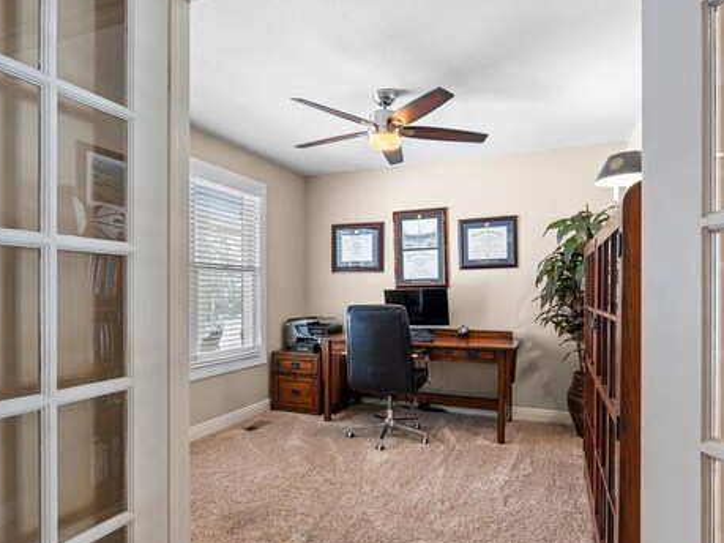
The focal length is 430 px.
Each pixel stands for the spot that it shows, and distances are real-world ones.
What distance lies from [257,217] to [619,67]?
10.2ft

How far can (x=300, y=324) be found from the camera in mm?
4370

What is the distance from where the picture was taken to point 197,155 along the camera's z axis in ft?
11.7

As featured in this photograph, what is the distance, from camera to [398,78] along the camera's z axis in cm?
269

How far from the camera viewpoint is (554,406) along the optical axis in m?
3.78

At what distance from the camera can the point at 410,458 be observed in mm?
2985

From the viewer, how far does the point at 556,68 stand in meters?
2.52

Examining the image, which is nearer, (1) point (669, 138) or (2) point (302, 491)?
(1) point (669, 138)

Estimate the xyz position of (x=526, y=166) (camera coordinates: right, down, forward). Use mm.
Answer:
(1530, -962, 4029)

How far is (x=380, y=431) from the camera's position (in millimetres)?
3583

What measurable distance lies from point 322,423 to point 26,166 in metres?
3.28

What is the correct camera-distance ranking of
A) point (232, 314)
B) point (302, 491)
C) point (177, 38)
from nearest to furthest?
point (177, 38)
point (302, 491)
point (232, 314)

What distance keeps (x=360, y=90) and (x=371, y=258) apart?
203 centimetres

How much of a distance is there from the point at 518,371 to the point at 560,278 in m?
1.08

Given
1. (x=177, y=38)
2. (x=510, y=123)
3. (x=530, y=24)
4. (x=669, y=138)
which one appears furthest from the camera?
(x=510, y=123)

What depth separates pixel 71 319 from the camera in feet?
3.33

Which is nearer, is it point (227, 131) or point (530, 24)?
point (530, 24)

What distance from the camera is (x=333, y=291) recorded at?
4786 mm

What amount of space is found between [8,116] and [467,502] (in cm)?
250

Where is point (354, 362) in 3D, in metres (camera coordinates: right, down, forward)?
(-0.06, 0.73, 3.43)

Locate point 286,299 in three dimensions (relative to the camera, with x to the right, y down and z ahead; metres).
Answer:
(-0.78, 0.30, 4.59)

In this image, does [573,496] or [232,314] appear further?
[232,314]

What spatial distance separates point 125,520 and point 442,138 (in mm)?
2593
